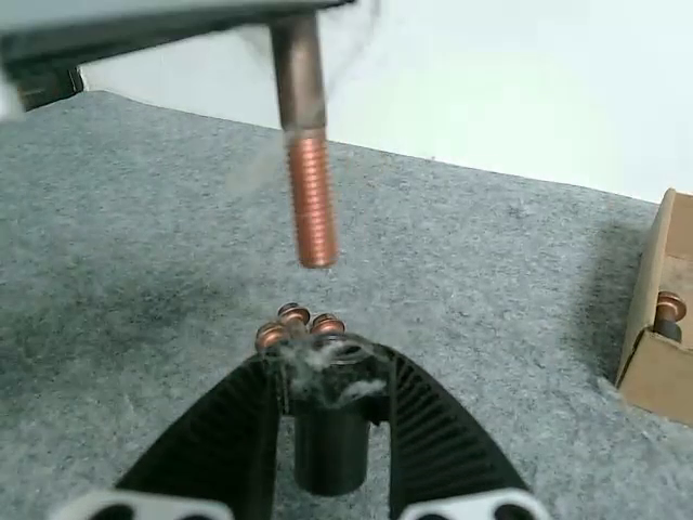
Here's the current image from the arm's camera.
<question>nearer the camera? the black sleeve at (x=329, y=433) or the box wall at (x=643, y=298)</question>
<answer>The black sleeve.</answer>
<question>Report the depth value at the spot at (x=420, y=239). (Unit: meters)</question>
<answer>0.383 m.</answer>
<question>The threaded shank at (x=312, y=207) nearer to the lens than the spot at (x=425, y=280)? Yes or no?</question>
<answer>Yes.</answer>
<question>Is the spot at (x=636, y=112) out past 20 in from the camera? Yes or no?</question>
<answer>No.</answer>
